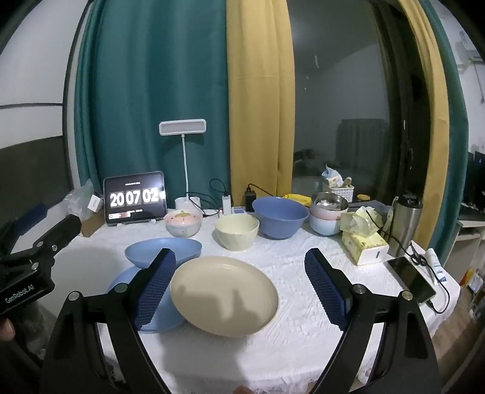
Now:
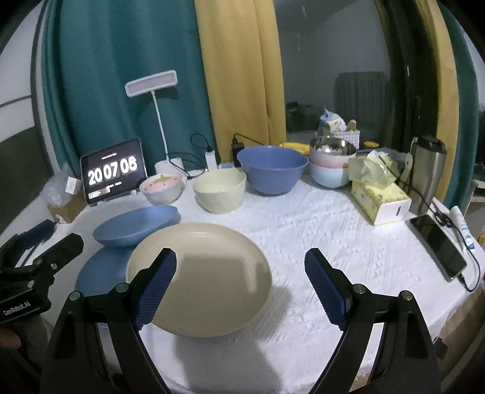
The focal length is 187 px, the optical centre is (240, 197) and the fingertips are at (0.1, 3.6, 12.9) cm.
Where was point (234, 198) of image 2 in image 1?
[248, 240]
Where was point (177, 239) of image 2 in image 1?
[205, 268]
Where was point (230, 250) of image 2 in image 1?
[248, 279]
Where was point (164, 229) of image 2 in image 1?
[195, 259]
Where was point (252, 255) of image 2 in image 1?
[264, 283]
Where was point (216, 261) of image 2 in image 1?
[236, 287]
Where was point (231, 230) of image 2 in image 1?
[247, 264]
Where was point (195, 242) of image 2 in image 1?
[222, 272]
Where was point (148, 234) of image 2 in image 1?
[181, 263]
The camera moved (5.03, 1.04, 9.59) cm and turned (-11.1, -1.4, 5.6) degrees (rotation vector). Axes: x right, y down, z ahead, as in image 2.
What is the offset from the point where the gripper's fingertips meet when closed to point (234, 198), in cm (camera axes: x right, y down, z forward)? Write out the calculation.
In image 1: (248, 240)
Lens distortion: small
Without the rotation = (248, 240) rotated by (11.1, 1.4, -5.6) degrees = (255, 202)
Shift in x = 255 - 234 = 21 px
Pixels from centre = 255 - 240 = 15 px
Depth = (focal length · move right - pixels from centre · move ahead) / shift = (187 · 5.03 - 15 · 9.59) / 21 = (940.61 - 143.85) / 21 = 796.76 / 21 = 37.9 cm
Right of the camera = (x - centre x) · depth / focal length = (234 - 240) · 37.9 / 187 = -1.2 cm
Down from the camera = (y - centre y) · depth / focal length = (198 - 197) · 37.9 / 187 = 0.2 cm
From the fingertips = (right, down, depth) - fingertips = (-1.2, 0.2, 37.9) - (0.1, 3.6, 12.9) = (-1.3, -3.4, 25.0) cm
Would closing now pinch that exact spot? no
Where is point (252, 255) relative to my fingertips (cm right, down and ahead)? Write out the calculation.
In image 1: (264, 283)
Lens distortion: too large to triangulate
Depth ≈ 27.6 cm
Right of the camera ≈ 2.0 cm
Down from the camera ≈ 8.7 cm
From the fingertips = (right, down, depth) - fingertips = (2.0, 8.7, 27.6) - (0.1, 3.6, 12.9) = (1.9, 5.1, 14.7) cm
Would closing now pinch that exact spot? no
